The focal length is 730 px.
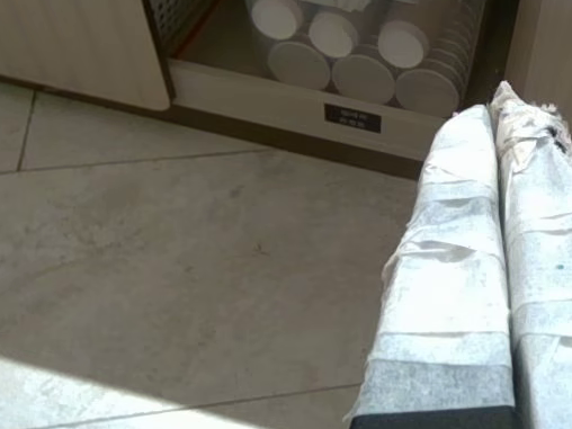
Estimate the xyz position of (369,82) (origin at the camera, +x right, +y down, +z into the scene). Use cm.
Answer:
(10.3, -16.1, 87.8)

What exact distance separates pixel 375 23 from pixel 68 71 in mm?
408

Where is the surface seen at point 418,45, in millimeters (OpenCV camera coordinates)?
(148, -190, 798)

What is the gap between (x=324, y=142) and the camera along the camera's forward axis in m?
0.962

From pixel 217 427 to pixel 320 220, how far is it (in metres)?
0.275

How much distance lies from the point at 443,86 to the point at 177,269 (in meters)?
0.379

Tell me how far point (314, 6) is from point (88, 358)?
45.4 cm

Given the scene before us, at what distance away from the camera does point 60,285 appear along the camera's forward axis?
894mm

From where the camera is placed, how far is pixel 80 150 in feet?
3.330

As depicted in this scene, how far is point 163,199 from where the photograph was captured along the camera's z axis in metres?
0.957

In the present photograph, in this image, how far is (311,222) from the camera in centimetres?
91.6

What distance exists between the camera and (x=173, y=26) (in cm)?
98.6

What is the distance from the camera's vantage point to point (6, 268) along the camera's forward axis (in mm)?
913

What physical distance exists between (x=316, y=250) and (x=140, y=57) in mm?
311

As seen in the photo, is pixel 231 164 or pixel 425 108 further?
pixel 231 164

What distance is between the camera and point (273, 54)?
0.902 meters

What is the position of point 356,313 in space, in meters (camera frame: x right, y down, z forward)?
(0.082, 0.112, 0.833)

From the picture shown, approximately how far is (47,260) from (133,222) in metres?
0.102

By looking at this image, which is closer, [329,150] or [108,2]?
[108,2]

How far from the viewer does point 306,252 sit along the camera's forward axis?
0.888m
